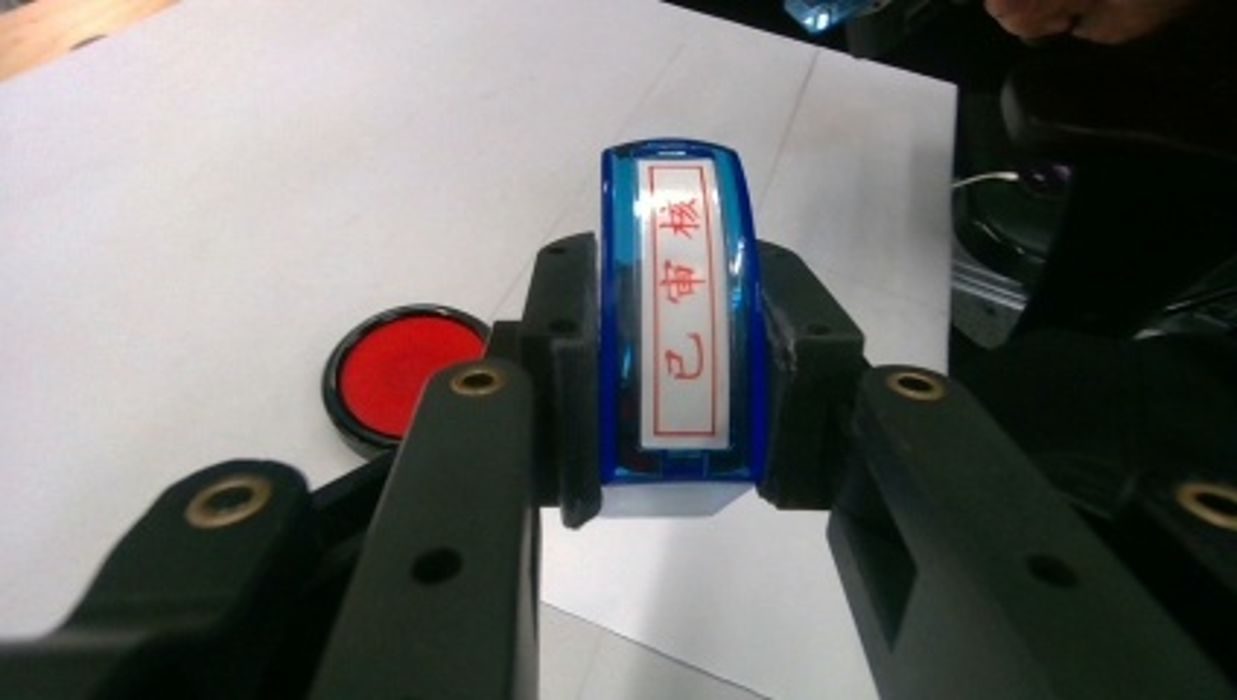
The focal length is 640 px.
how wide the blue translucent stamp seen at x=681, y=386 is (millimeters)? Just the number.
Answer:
24
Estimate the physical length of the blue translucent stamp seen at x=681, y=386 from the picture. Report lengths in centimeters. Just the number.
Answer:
6
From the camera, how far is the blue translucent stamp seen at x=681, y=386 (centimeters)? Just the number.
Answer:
10
